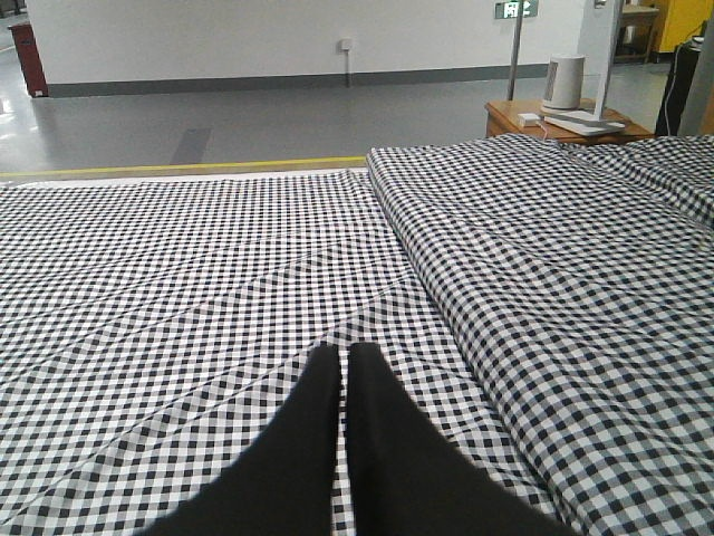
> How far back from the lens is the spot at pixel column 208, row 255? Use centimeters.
110.9 cm, roughly.
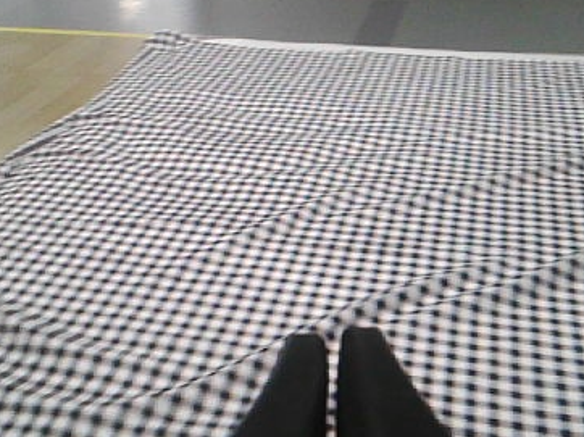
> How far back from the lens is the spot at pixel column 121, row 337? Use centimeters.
85.5 cm, roughly.
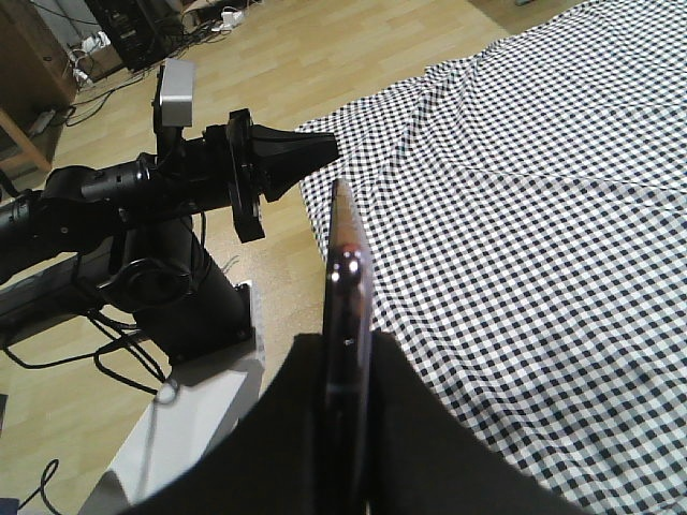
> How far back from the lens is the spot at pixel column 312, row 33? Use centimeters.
302.2 cm, roughly.
